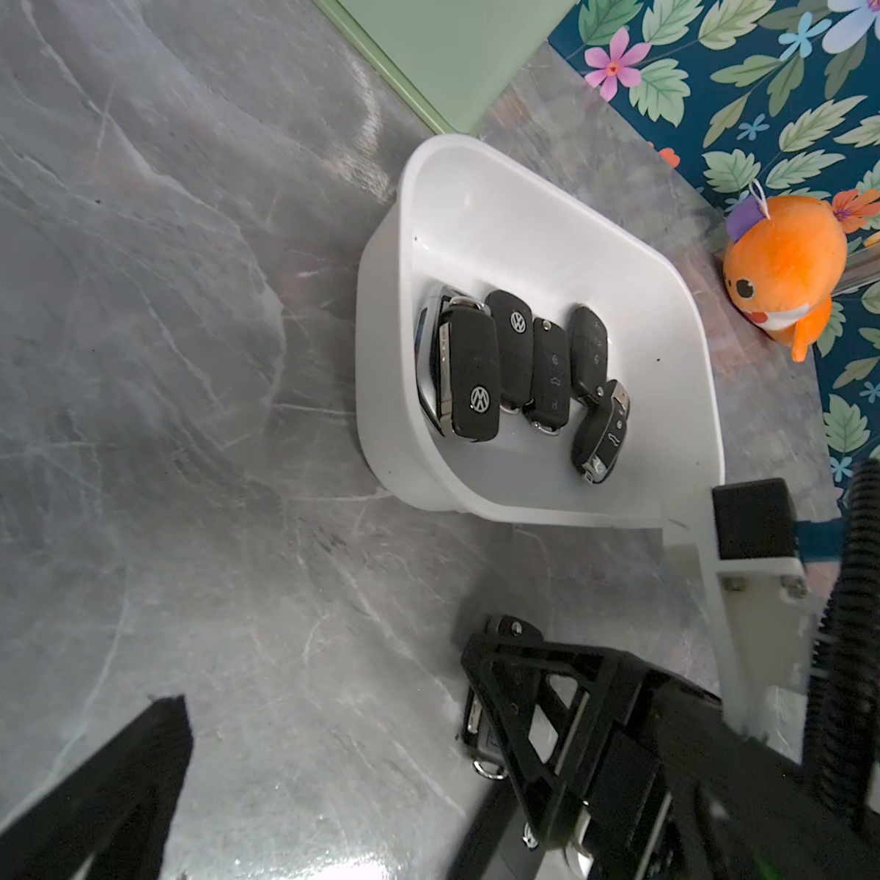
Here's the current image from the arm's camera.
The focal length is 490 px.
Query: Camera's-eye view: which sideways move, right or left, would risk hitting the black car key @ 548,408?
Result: right
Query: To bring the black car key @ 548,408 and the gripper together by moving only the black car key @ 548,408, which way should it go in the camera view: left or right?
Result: left
